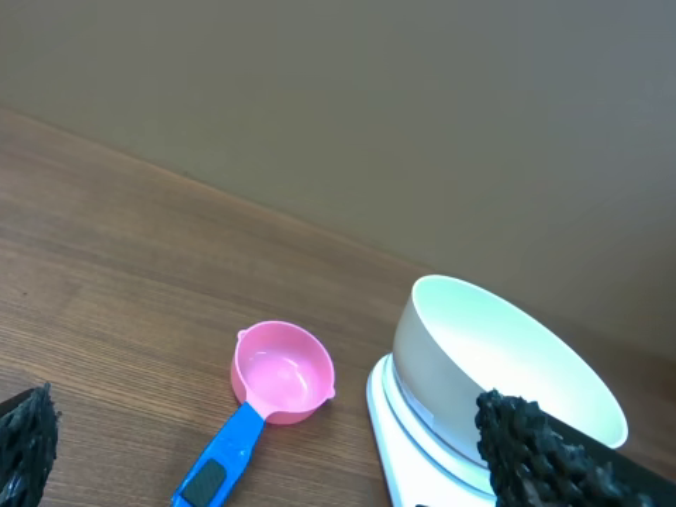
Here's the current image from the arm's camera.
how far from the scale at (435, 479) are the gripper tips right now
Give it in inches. Straight-line range from the fingertips to the scale at (435, 479): 10.2 in.
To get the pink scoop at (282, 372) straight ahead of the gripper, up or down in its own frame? For pointing at the pink scoop at (282, 372), the required vertical shift in the tool frame is down.
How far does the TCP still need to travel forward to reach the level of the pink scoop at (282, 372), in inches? The fingertips would draw level with the pink scoop at (282, 372) after a forward move of 8.0 in.
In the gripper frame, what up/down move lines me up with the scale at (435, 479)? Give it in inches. The TCP, moving up or down in the end effector's frame to center on the scale at (435, 479), needs to go 7.7 in down.
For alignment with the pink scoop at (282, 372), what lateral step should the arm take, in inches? The TCP must translate sideways to align with the pink scoop at (282, 372), by 0.1 in right.
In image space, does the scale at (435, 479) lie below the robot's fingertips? Yes.
